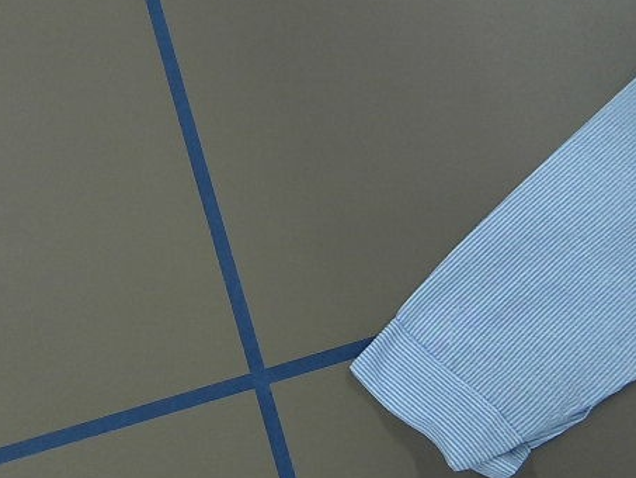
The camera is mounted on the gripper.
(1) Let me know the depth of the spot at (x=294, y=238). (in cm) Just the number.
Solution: 43.1
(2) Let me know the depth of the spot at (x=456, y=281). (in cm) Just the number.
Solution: 42.1
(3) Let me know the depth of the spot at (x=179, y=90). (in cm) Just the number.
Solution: 45.3
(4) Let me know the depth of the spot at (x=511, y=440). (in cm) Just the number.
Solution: 38.7
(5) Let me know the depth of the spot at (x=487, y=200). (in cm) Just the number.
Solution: 43.9
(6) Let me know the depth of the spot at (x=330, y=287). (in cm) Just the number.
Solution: 42.5
